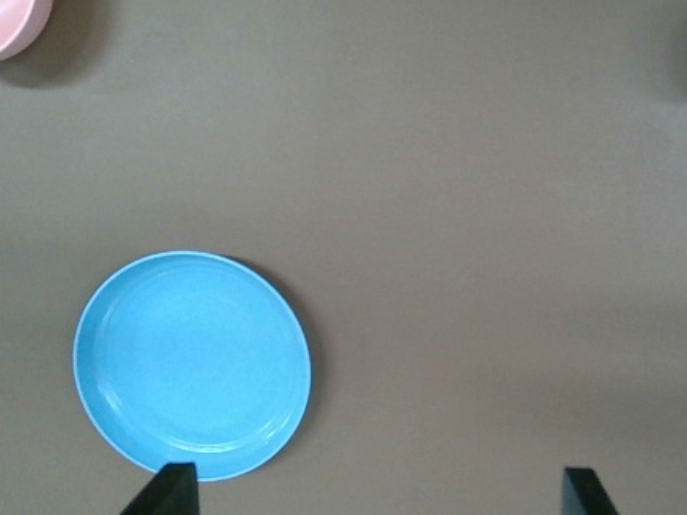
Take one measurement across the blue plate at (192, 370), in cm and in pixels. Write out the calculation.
True size ≈ 19.9 cm
Edge pixels: (76, 342), (310, 387)
Size in pixels = √((310 − 76)² + (387 − 342)²) = 238 px
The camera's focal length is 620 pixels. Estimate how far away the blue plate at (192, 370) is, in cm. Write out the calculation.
Depth = focal length × true size / size in pixels = 620 × 19.9 / 238 = 51.8 cm
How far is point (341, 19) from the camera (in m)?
0.485
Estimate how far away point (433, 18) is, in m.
0.483
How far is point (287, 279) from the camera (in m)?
0.517
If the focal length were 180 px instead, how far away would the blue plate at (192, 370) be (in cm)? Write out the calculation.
Depth = focal length × true size / size in pixels = 180 × 19.9 / 238 = 15.1 cm
